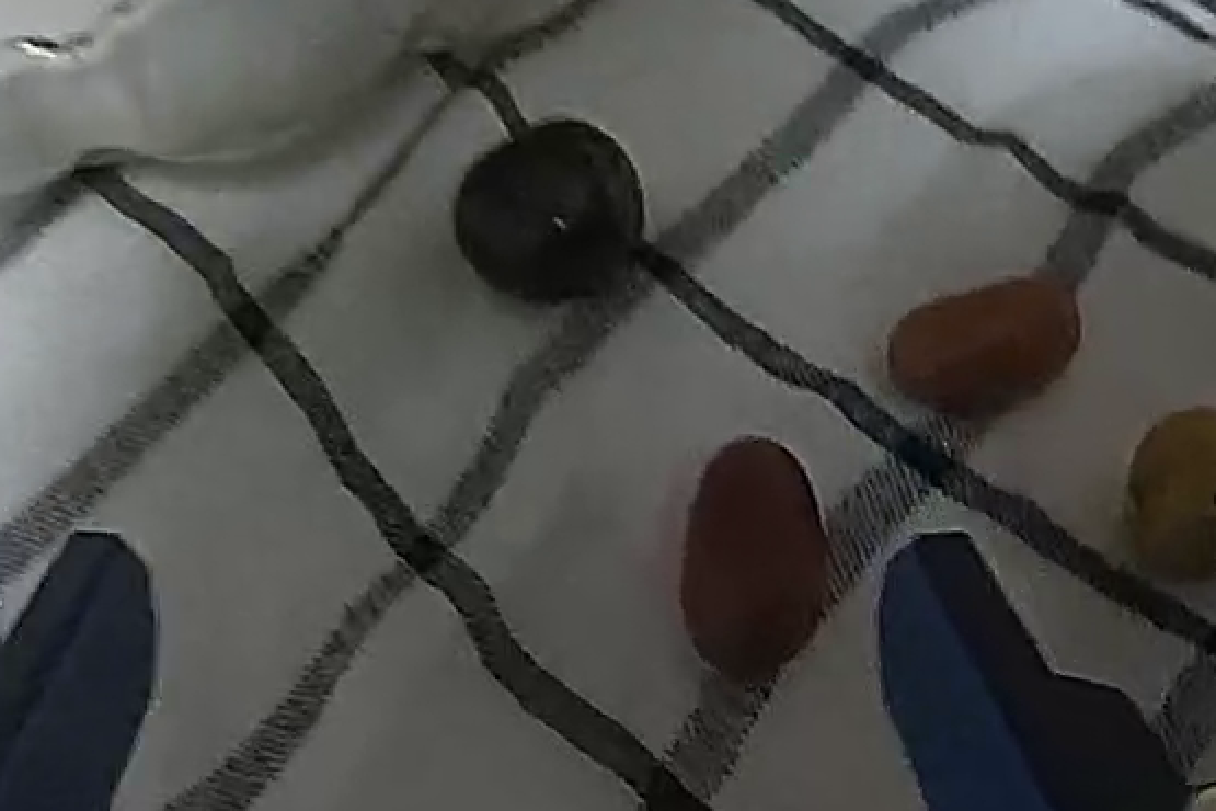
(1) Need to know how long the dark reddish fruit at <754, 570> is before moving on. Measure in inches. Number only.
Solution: 1.2
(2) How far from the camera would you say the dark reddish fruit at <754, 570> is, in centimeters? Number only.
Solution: 16.1
